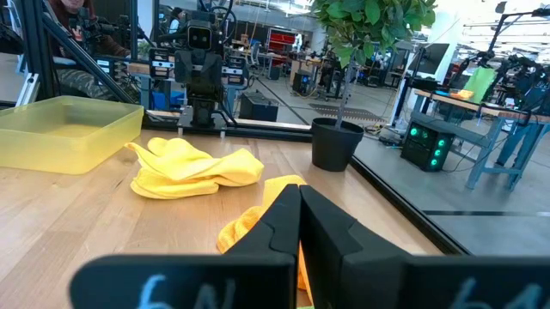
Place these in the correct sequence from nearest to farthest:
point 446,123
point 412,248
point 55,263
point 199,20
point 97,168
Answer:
point 55,263, point 412,248, point 97,168, point 199,20, point 446,123

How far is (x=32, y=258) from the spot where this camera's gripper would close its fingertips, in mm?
330

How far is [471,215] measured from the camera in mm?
2345

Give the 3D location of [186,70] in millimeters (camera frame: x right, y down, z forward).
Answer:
(-166, -158, 534)

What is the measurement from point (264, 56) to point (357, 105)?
192.0cm

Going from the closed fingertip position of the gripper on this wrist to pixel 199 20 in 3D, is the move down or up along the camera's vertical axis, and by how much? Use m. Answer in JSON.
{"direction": "up", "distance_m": 0.287}

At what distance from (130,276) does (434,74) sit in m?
4.124

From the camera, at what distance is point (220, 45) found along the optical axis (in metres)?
0.572

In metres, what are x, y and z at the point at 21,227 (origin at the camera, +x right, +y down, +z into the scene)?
(-0.298, 0.088, 0.328)

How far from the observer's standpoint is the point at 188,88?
0.693 meters

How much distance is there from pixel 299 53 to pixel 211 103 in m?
4.625

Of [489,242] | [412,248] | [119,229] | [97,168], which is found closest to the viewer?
[119,229]

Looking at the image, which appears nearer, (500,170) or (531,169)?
(500,170)

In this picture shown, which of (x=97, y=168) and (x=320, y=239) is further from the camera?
(x=97, y=168)

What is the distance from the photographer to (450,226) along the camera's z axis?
2.116 metres

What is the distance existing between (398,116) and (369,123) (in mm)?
436

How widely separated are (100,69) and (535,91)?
3.734 metres

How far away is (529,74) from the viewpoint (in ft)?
9.153

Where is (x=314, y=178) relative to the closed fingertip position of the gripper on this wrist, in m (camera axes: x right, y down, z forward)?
(0.075, 0.035, 0.473)

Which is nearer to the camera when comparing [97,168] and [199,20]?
[97,168]

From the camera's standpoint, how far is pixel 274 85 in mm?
5247

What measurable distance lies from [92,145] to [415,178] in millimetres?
3008

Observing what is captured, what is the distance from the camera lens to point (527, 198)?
2.833m

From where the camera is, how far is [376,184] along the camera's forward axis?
0.574m

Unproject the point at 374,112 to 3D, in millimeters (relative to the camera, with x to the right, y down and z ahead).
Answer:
(1752, -718, 4861)

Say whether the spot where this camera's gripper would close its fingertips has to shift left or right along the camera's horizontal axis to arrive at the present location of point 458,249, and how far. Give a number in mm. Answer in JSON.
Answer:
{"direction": "right", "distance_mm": 256}

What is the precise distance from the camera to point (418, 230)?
0.456 metres
